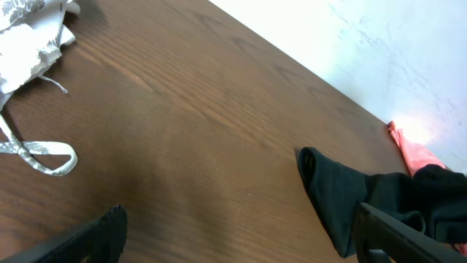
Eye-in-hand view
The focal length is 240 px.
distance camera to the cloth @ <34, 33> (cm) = 18.8
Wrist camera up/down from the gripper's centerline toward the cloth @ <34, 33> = up
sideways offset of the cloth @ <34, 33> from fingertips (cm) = 16.0 left
